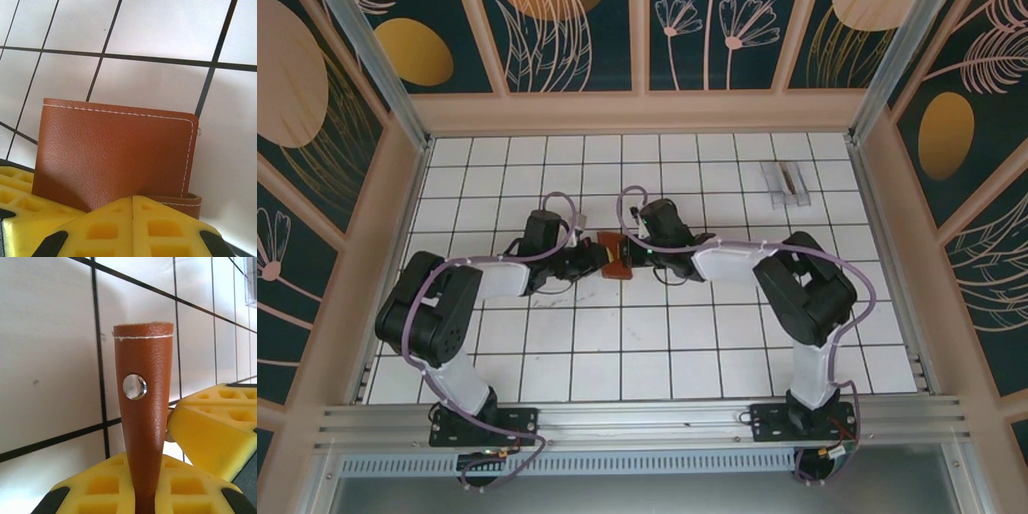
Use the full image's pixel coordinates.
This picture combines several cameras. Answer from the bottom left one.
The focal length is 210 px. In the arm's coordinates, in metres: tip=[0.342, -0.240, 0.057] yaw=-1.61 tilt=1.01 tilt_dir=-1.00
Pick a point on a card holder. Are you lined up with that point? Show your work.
Card holder: pixel (142, 417)
Where the gripper would land, going straight down: (81, 447)
Offset right in the picture ≈ -0.033 m, ignoring height (the point only appears right of the landing spot because of the viewpoint)
Offset up in the picture ≈ 0.025 m
Picture right, in the arm's axes = (cos(yaw), sin(yaw)) = (cos(-1.61), sin(-1.61)) = (-0.039, -0.999)
Picture up, in the arm's axes = (-sin(yaw), cos(yaw)) = (0.999, -0.039)
Move = offset right × picture right + offset up × picture up = -0.033 × (-0.039, -0.999) + 0.025 × (0.999, -0.039) = (0.026, 0.032) m
New position = tip + move = (0.342, -0.240) + (0.026, 0.032) = (0.368, -0.208) m
Length of the move = √(0.026² + 0.032²) = 0.041 m
Lined up (within 0.02 m)? 0.041 ≥ 0.02, so no
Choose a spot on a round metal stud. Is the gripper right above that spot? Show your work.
Round metal stud: pixel (134, 387)
Where the gripper would land, going straight down: (81, 447)
Offset right in the picture ≈ -0.036 m, ignoring height (the point only appears right of the landing spot because of the viewpoint)
Offset up in the picture ≈ 0.032 m
Picture right, in the arm's axes = (cos(yaw), sin(yaw)) = (cos(-1.61), sin(-1.61)) = (-0.039, -0.999)
Picture up, in the arm's axes = (-sin(yaw), cos(yaw)) = (0.999, -0.039)
Move = offset right × picture right + offset up × picture up = -0.036 × (-0.039, -0.999) + 0.032 × (0.999, -0.039) = (0.033, 0.035) m
New position = tip + move = (0.342, -0.240) + (0.033, 0.035) = (0.375, -0.205) m
Length of the move = √(0.033² + 0.035²) = 0.048 m
Lined up (within 0.02 m)? 0.048 ≥ 0.02, so no
